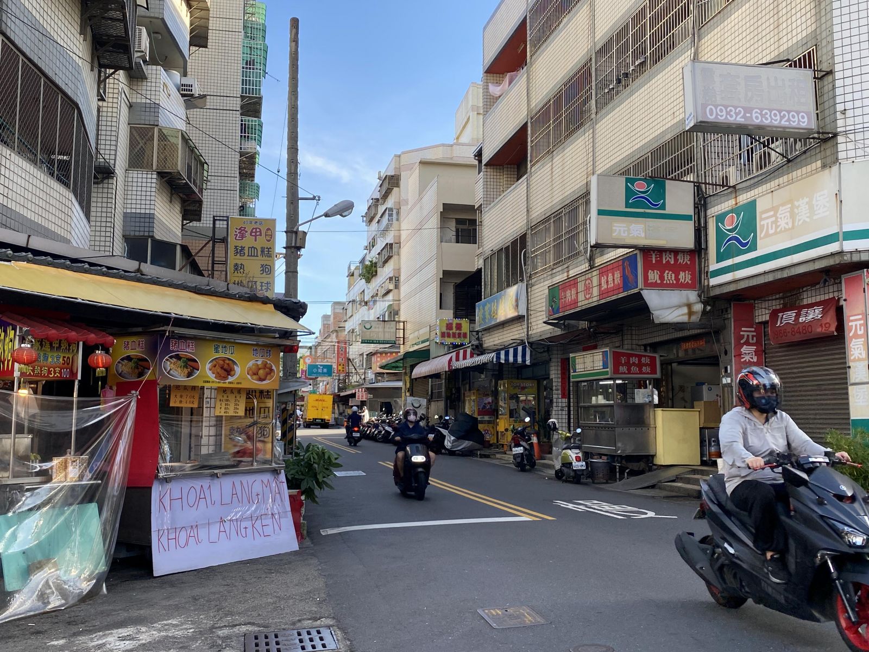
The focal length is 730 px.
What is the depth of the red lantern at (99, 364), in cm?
755.9
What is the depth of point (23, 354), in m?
6.66
